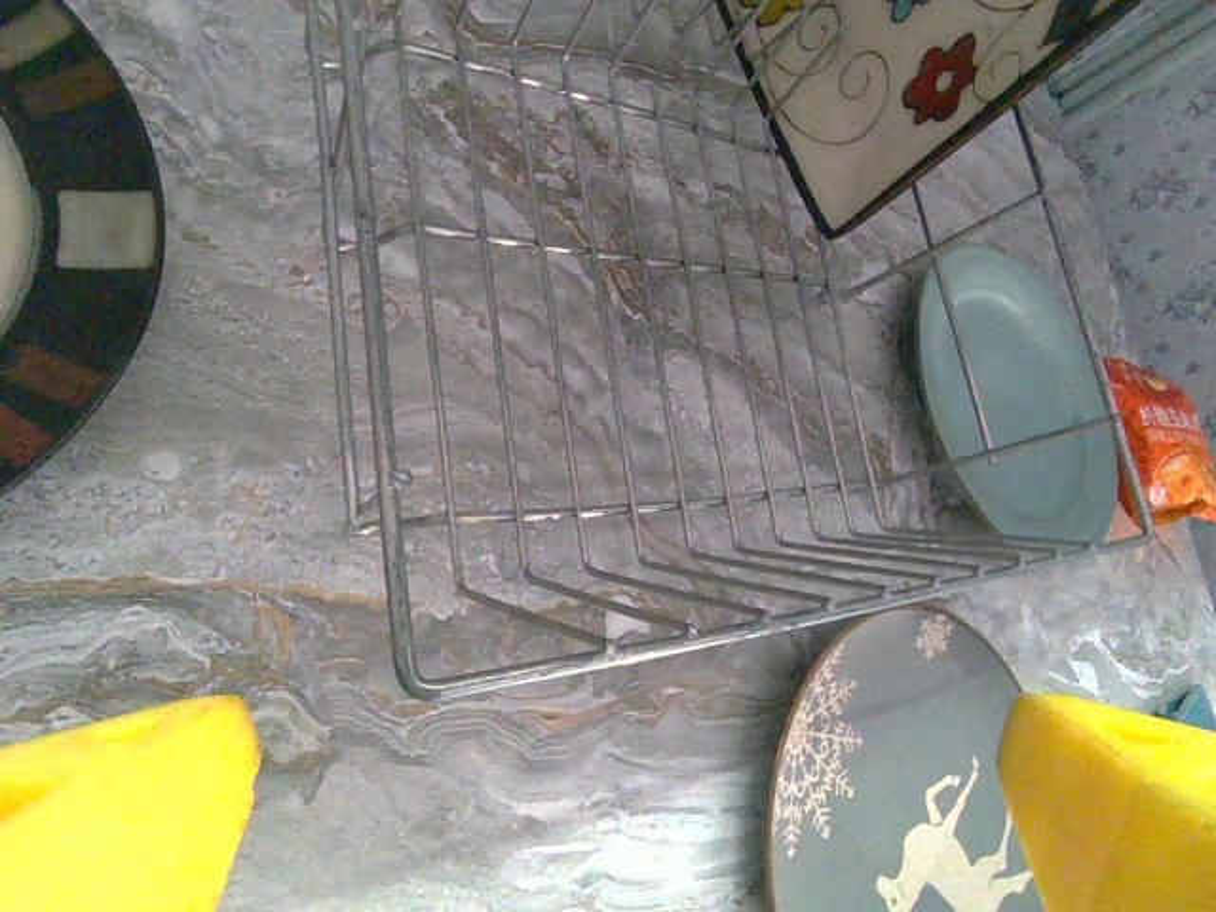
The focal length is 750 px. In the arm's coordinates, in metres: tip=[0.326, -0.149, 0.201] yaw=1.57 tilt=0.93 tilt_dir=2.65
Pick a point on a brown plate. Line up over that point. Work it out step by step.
Brown plate: at (67, 228)
Where the gripper would land: (323, 726)
Offset right in the picture ~ -0.097 m
Offset up in the picture ~ 0.141 m
Picture right, in the arm's axes = (cos(yaw), sin(yaw)) = (cos(1.57), sin(1.57)) = (0.001, 1.000)
Picture up, in the arm's axes = (-sin(yaw), cos(yaw)) = (-1.000, 0.001)
Move = offset right * picture right + offset up * picture up = -0.097 * (0.001, 1.000) + 0.141 * (-1.000, 0.001) = (-0.141, -0.097) m
Goal = tip + move = (0.326, -0.149) + (-0.141, -0.097) = (0.185, -0.246) m
Distance to move = sqrt((-0.141)**2 + (-0.097)**2) = 0.171 m
Already lined up (within 0.02 m)? 0.171 >= 0.02, so no
